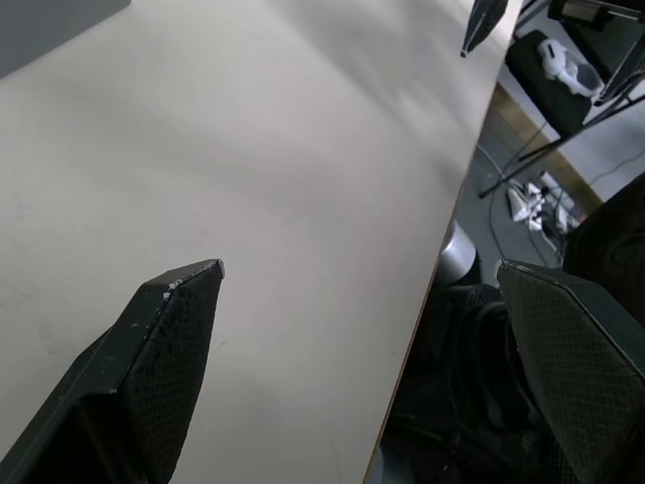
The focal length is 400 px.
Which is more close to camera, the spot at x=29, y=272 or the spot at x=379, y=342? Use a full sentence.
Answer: Between the spot at x=29, y=272 and the spot at x=379, y=342, the one closer to the camera is the spot at x=29, y=272.
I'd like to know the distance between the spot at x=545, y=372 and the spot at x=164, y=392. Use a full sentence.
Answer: The distance of the spot at x=545, y=372 from the spot at x=164, y=392 is about 7.2 centimetres.
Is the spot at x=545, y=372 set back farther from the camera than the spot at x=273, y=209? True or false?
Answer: False
